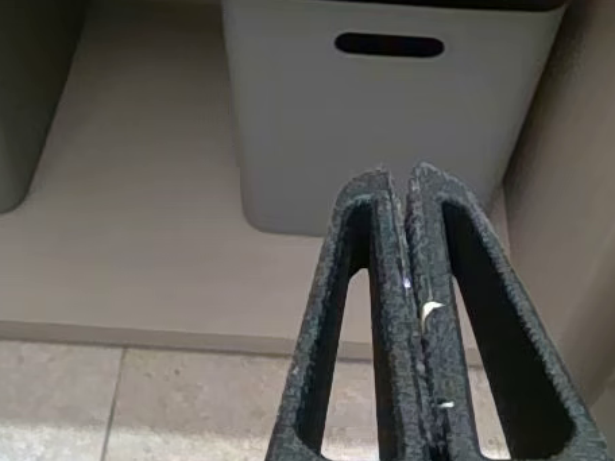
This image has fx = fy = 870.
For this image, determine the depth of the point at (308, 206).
About 85.6 centimeters
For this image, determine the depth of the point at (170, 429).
About 80.4 centimeters
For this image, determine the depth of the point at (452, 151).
About 77.5 centimeters
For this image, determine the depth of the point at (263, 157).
About 79.4 centimeters
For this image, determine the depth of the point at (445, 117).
About 73.9 centimeters
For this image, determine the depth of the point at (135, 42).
About 104.0 centimeters
